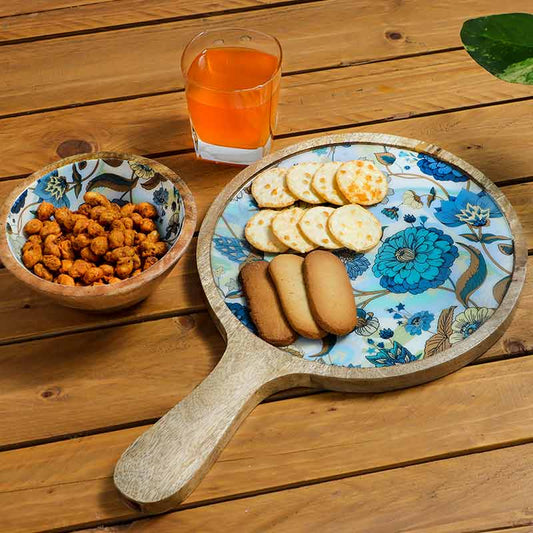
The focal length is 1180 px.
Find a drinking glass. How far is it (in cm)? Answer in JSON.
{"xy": [232, 93], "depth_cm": 99.3}
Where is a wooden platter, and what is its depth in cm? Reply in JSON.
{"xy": [388, 346], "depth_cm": 91.9}
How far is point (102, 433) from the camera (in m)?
0.898
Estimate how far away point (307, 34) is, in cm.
118.2
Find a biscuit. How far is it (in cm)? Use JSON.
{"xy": [294, 294], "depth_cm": 93.1}
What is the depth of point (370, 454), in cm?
87.9
